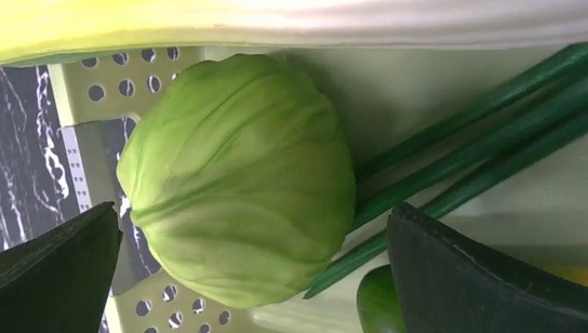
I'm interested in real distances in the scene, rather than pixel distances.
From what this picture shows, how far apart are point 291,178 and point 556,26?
91 millimetres

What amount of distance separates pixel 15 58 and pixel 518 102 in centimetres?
15.3

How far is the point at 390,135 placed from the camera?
7.77 inches

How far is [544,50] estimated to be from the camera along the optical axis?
6.26 inches

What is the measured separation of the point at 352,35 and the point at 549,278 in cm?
5.9

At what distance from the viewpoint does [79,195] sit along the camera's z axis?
205 mm

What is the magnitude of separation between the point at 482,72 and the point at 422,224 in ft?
0.253

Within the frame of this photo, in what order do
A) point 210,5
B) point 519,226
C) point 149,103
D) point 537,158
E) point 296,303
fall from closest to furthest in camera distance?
point 210,5 < point 537,158 < point 519,226 < point 149,103 < point 296,303

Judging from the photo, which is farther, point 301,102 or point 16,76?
point 16,76

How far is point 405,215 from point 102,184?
0.460 feet

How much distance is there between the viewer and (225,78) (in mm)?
162

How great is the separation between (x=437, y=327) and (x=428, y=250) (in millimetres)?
17

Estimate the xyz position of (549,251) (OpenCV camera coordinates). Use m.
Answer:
(0.092, 0.031, 0.178)

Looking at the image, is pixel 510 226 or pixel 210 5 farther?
pixel 510 226

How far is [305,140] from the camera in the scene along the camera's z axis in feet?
0.520

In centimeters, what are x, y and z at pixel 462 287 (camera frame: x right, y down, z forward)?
(3.3, 2.4, 9.7)

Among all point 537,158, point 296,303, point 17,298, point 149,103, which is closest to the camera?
point 17,298

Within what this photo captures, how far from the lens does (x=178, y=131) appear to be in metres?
0.156

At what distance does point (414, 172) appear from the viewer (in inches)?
7.20

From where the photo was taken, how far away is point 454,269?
100 mm

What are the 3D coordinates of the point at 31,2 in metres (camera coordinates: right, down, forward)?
(-0.072, -0.045, 0.121)

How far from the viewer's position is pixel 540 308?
0.235 feet

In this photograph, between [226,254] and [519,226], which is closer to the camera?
[226,254]
